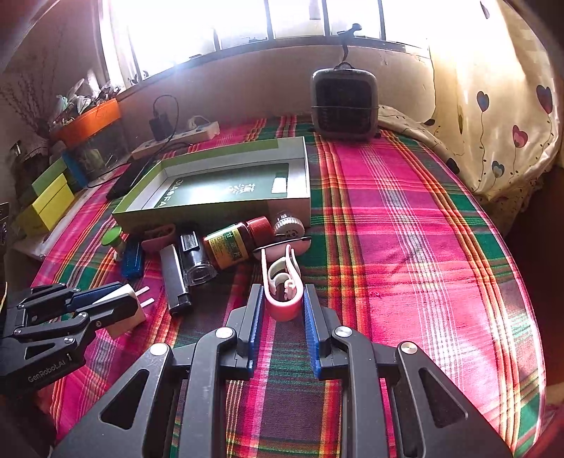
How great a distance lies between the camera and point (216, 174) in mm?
308

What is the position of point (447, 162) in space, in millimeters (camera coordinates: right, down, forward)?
(346, -152, 332)

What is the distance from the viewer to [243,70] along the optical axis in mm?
427

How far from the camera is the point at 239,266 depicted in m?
0.185

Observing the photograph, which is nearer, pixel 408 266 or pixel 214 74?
pixel 408 266

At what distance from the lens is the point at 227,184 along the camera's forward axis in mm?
281

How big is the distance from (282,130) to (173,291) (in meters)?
0.390

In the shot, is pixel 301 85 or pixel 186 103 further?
pixel 186 103

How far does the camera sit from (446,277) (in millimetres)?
144

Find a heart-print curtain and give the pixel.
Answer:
(501, 106)

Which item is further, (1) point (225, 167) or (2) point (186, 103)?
(2) point (186, 103)

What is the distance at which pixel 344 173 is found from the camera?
268 millimetres

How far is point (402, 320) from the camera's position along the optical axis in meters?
0.131

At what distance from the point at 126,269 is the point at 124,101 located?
25.98 inches

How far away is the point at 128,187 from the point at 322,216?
14.13 inches

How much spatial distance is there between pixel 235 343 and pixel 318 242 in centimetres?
13.2

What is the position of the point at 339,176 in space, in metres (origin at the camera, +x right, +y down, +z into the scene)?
(0.076, -0.077, 0.265)

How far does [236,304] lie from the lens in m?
0.160
